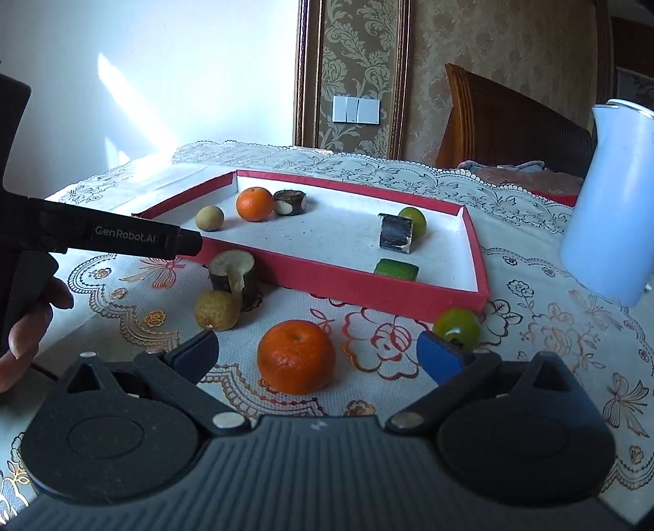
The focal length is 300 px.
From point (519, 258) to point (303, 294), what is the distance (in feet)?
0.83

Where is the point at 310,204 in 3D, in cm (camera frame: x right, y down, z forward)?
(-1.0, -7.2, 39.0)

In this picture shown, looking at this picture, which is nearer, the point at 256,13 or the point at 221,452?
the point at 221,452

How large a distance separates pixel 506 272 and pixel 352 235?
0.558ft

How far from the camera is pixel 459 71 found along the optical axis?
975mm

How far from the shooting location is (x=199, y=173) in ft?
1.69

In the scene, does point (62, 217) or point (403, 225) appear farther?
point (403, 225)

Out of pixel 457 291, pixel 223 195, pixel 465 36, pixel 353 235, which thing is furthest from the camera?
pixel 465 36

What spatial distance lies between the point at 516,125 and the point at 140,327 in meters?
1.60

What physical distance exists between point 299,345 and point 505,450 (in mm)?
110

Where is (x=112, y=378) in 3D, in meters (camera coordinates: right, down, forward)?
(-0.054, 0.031, 0.062)

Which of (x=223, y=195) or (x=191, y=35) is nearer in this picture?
(x=223, y=195)

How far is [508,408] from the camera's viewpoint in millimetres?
53

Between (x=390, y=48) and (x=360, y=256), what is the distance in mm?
950

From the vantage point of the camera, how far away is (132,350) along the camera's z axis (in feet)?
0.56

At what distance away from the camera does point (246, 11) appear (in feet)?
2.27

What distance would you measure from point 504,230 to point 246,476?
428 millimetres

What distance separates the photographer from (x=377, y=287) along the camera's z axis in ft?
0.68

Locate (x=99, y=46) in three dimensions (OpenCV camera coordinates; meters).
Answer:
(-0.697, -0.679, 0.591)

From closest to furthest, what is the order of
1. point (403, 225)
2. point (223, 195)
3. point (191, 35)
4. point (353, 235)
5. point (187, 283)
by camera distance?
point (187, 283) < point (403, 225) < point (353, 235) < point (223, 195) < point (191, 35)

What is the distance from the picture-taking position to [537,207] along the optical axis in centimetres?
47.0

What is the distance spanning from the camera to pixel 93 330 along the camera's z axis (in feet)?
0.59

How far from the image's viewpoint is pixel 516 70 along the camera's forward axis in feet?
3.61
